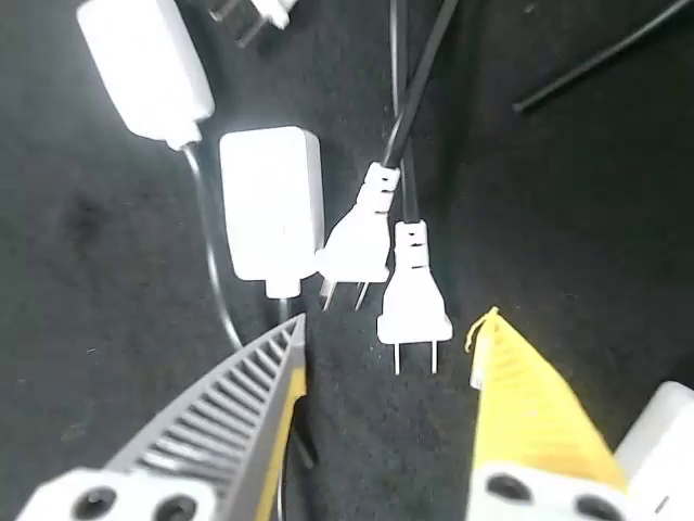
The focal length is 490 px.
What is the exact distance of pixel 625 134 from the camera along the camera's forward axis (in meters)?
0.155

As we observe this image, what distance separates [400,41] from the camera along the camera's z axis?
16.8cm

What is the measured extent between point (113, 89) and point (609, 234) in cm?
17.7

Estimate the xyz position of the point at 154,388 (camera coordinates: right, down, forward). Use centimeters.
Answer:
(-7.4, 5.5, 20.2)

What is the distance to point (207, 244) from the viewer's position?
0.192 m

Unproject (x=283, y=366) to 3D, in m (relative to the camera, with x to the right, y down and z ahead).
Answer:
(-0.011, 0.024, 0.107)

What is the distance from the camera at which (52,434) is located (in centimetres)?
21.7

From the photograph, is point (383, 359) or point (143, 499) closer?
point (143, 499)

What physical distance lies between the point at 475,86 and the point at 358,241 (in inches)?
2.54

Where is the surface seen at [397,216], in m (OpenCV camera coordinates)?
(0.022, -0.013, 0.173)

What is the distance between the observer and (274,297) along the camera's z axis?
18.6cm

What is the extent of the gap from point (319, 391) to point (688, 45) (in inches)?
6.50

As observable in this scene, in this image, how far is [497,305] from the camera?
0.548ft

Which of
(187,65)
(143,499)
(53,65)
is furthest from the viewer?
(53,65)

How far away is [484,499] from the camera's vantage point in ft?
0.235

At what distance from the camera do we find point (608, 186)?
157mm

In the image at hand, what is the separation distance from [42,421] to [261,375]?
16.7cm

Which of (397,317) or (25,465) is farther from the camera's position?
(25,465)

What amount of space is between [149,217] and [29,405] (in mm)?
104

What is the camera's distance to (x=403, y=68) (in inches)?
6.62

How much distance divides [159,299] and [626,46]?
0.186m

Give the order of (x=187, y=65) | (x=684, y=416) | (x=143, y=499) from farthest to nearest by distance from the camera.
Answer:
(x=187, y=65) > (x=684, y=416) > (x=143, y=499)

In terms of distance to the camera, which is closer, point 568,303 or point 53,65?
point 568,303
